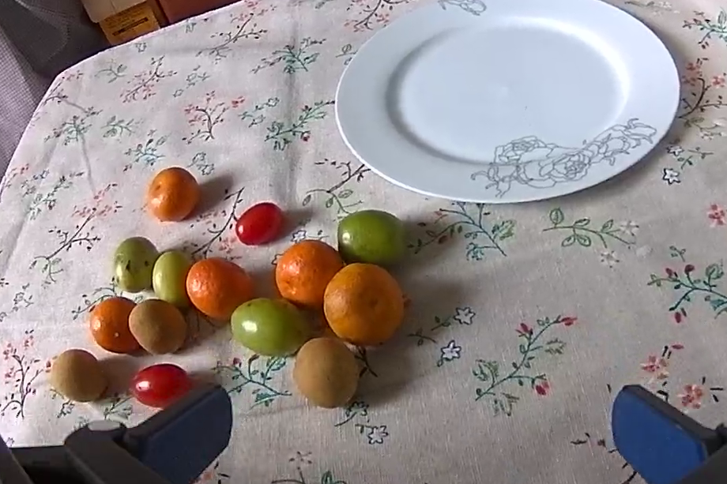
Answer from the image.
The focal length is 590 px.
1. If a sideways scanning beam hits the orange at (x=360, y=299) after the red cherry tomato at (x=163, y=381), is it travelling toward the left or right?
right
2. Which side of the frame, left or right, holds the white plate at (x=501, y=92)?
right
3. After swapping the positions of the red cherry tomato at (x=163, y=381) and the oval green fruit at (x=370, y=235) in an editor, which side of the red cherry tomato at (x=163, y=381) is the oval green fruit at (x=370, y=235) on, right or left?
left
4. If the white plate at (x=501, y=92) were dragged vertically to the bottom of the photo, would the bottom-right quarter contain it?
yes
